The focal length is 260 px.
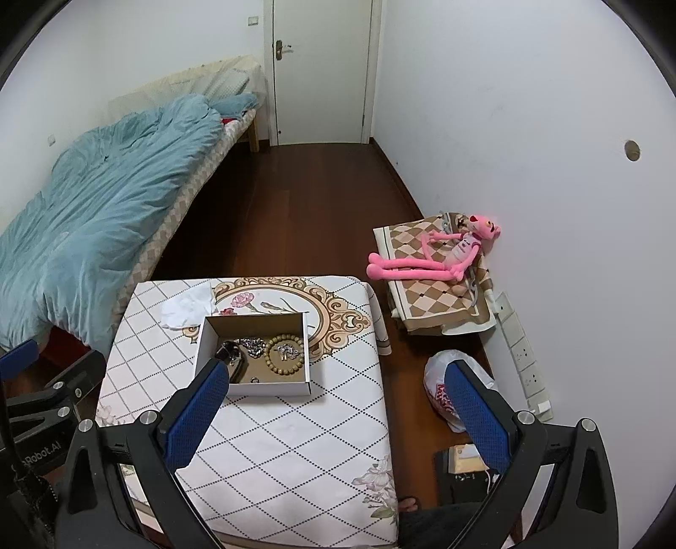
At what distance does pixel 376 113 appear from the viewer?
6.383ft

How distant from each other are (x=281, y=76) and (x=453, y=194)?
1.78m

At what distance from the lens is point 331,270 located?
3.925 feet

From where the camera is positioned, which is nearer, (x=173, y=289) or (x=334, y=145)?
(x=173, y=289)

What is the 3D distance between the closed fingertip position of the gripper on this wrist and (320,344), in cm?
34.3

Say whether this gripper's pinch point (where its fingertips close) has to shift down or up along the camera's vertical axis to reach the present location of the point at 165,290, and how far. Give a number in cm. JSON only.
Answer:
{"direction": "up", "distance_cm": 2.8}

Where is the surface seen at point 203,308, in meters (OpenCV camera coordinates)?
(-0.273, 0.045, 0.489)

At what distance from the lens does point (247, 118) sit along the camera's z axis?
1.49m

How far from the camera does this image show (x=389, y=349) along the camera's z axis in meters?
0.71

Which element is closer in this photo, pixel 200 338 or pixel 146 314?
pixel 200 338

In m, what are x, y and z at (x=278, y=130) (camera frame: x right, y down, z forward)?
(-0.532, -1.444, 2.043)

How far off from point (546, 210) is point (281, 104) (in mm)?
2194

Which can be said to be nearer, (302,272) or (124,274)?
(124,274)

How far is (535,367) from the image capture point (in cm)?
56.6

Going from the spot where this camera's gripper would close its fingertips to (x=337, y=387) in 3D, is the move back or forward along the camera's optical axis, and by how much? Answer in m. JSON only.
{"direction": "forward", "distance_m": 0.285}

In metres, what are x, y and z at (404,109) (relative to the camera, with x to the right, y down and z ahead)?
(0.441, -1.148, 1.351)

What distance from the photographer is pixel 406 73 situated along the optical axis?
1180 millimetres

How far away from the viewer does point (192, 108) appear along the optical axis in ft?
3.60

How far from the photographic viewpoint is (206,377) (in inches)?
3.57

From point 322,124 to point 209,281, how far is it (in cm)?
212.1

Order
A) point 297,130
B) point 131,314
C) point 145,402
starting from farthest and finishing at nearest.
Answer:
point 297,130 → point 131,314 → point 145,402

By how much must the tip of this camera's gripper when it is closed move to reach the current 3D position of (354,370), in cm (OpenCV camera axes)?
(3.1, 10.8, 30.5)

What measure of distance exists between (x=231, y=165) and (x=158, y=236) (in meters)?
1.54

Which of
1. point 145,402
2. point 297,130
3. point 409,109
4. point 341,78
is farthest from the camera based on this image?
point 297,130

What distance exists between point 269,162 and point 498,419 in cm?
222.7

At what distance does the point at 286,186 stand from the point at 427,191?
933 millimetres

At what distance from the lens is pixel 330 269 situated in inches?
47.08
